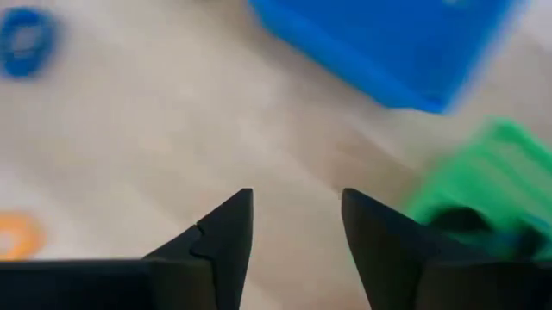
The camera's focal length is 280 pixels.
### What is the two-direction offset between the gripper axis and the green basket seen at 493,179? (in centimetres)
15.1 right, 3.5 down

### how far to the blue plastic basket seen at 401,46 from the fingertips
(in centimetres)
17.3

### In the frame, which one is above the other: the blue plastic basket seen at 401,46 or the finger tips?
the blue plastic basket seen at 401,46

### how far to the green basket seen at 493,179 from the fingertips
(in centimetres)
18.0

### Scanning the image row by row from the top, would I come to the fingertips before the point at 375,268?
yes

